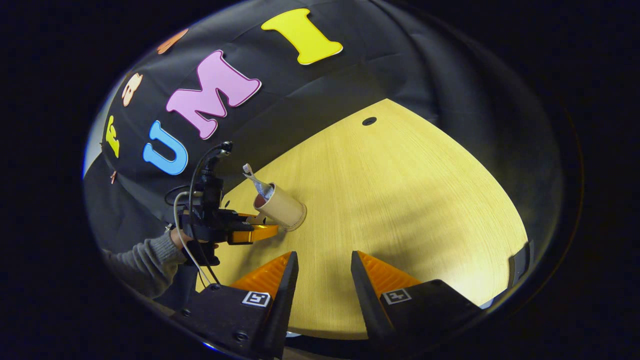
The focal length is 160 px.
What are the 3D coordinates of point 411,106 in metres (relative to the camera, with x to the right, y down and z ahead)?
(0.362, -0.354, 0.491)

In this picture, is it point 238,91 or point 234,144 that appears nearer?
point 238,91

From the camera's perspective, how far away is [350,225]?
276 millimetres

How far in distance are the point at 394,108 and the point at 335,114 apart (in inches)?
9.04

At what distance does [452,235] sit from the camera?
0.499 feet

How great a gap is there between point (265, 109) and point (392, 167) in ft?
1.60

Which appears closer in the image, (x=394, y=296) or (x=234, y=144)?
(x=394, y=296)

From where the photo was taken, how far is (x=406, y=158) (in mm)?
286

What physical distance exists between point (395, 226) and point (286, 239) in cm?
24.3

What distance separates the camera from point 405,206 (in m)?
0.23

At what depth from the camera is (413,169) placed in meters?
0.26

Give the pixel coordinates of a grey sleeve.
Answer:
[145,259]

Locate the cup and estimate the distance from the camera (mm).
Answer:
(279,207), 322 mm

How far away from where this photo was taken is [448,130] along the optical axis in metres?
0.41

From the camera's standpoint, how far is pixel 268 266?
118mm

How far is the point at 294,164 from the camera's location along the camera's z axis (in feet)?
1.86

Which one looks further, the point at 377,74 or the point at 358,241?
the point at 377,74

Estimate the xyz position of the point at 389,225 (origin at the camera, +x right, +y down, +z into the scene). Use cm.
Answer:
(10.8, 7.4, 22.9)

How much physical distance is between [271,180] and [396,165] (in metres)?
0.47
